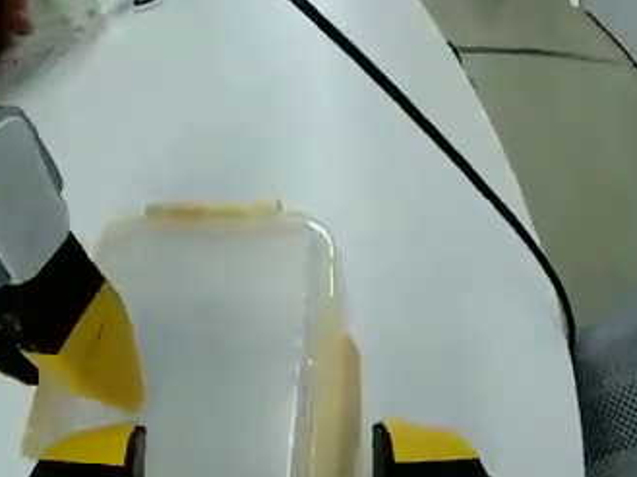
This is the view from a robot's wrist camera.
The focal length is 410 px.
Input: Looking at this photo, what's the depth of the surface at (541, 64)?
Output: About 1649 mm.
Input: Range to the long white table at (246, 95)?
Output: 337 mm or so.
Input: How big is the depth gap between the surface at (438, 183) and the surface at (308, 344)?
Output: My estimate is 53 mm.
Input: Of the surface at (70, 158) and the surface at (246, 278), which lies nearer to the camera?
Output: That would be the surface at (246, 278).
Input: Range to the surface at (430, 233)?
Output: It's roughly 242 mm from the lens.
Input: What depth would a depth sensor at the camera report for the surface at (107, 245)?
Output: About 259 mm from the camera.
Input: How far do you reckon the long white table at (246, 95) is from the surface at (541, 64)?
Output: I'd say 1885 mm.
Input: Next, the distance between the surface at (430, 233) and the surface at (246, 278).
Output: About 112 mm apart.
